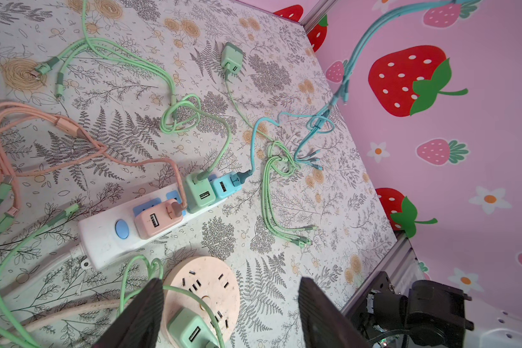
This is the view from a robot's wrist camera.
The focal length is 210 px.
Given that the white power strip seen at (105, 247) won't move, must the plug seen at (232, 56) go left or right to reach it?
Left.
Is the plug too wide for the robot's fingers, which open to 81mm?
No.
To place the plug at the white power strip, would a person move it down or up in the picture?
Down.
